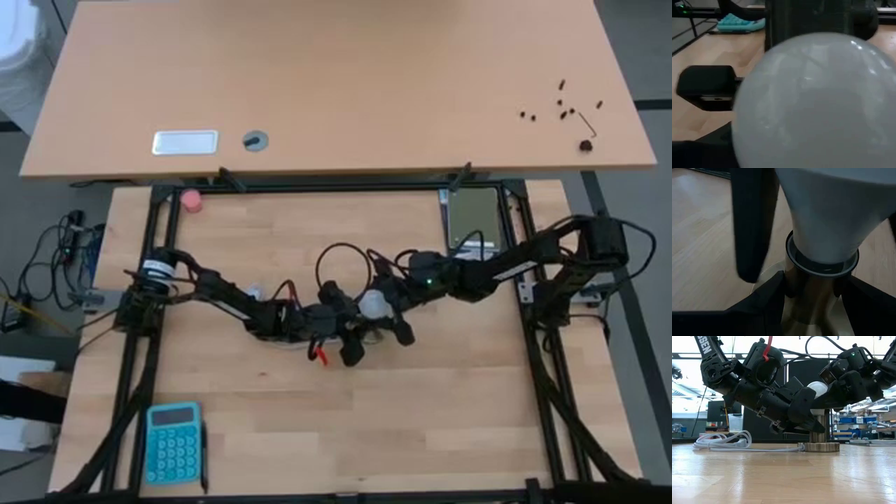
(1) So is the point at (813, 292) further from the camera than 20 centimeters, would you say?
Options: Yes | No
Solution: No
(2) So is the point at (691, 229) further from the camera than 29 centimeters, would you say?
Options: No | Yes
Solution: No
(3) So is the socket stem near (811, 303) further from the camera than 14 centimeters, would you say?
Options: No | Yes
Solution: No
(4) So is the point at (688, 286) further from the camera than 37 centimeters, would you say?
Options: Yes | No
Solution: No
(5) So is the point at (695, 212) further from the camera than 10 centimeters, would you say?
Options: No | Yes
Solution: Yes
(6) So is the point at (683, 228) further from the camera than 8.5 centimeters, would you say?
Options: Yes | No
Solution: Yes
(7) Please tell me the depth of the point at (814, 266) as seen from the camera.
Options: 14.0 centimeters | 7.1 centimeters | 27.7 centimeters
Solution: 7.1 centimeters
